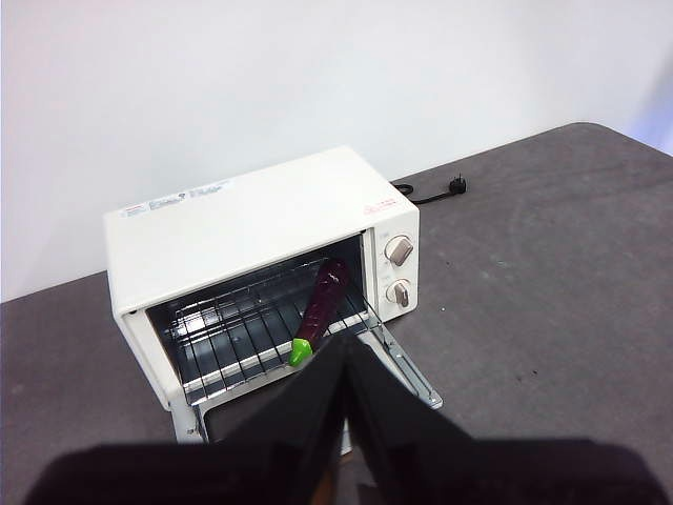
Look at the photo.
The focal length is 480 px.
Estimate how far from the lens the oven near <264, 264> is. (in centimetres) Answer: 52.1 cm or so.
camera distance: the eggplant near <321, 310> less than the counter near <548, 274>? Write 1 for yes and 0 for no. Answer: 1
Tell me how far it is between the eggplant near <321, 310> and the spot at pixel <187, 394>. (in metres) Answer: Roughly 0.193 m.
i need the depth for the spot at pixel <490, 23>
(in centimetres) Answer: Close to 91.2 cm.
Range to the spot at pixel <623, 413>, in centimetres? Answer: Somewhere near 57.0 cm.
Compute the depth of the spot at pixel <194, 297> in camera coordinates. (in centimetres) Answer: The camera is 70.1 cm from the spot at pixel <194, 297>.
